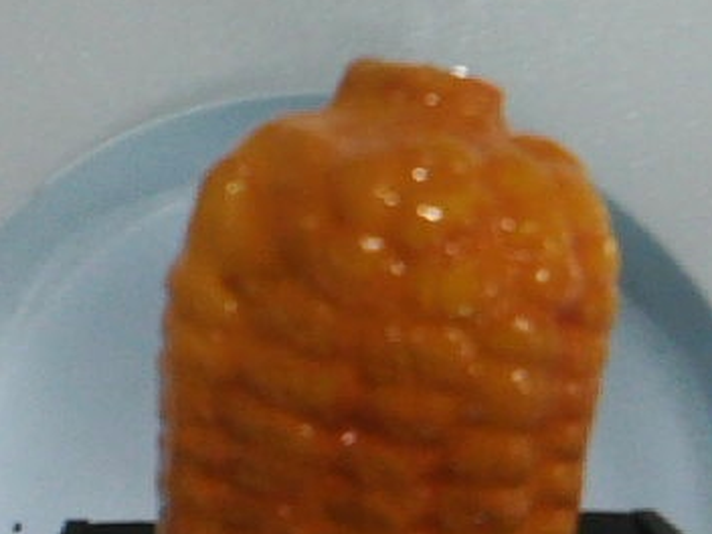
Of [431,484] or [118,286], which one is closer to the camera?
[431,484]

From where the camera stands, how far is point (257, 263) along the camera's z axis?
0.086m

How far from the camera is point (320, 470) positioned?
0.279ft

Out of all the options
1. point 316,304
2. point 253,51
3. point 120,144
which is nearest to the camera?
point 316,304

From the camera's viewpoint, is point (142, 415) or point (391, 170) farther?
point (142, 415)

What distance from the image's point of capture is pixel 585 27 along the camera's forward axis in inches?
8.85

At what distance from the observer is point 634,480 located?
21.1 cm

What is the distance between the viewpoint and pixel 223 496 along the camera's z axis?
8.8 centimetres

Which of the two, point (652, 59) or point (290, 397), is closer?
point (290, 397)

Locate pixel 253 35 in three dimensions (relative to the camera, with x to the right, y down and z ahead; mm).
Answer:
(-23, -52, 227)

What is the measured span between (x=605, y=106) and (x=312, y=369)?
0.156m

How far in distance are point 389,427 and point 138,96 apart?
0.160 m

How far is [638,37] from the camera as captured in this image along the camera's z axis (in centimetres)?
22.4

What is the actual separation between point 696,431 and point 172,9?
14.7cm

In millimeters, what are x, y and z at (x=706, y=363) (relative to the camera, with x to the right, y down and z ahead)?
(71, 20, 203)

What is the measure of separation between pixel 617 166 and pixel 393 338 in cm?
15.0

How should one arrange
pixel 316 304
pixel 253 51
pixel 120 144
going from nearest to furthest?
1. pixel 316 304
2. pixel 120 144
3. pixel 253 51

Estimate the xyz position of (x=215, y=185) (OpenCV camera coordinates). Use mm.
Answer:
(-13, -7, 90)

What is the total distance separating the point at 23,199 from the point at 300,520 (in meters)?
0.160

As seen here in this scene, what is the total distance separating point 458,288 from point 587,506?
5.58 inches

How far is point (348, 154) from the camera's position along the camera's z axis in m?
0.086

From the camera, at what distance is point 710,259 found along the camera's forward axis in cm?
21.7

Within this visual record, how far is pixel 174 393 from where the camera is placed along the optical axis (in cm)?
9.2
